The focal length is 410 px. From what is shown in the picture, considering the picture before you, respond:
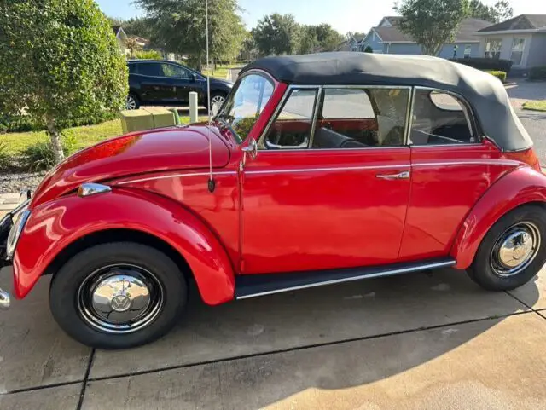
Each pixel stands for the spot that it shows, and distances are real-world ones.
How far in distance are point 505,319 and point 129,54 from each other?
2892 centimetres

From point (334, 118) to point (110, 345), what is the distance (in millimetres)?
2224

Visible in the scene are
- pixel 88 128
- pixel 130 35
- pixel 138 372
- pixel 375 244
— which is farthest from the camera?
pixel 130 35

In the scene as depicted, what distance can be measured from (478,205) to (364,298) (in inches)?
44.7

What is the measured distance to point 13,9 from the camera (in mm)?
4703

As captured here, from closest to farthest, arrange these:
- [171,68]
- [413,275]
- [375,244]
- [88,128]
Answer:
[375,244] < [413,275] < [88,128] < [171,68]

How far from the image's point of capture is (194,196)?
104 inches

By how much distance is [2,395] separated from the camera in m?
2.33

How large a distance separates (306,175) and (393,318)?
1.32m

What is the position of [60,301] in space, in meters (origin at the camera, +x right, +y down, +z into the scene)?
(-1.30, 0.59, 2.54)

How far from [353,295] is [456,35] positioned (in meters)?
37.3

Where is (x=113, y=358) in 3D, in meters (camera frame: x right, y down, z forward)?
(-1.02, 0.98, 2.64)

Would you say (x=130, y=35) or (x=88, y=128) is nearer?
(x=88, y=128)

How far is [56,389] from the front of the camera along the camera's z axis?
7.82 feet

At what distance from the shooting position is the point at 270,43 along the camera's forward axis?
51.5 m

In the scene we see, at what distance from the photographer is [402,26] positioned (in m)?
31.0

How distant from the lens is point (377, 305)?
3.30 m

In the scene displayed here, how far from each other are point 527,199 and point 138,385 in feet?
10.1

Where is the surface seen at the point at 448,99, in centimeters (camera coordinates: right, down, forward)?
(133, -80, 313)

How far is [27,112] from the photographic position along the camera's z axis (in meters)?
5.37

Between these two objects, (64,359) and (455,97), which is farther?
(455,97)

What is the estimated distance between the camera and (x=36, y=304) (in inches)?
124

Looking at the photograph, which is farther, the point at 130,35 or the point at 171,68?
the point at 130,35
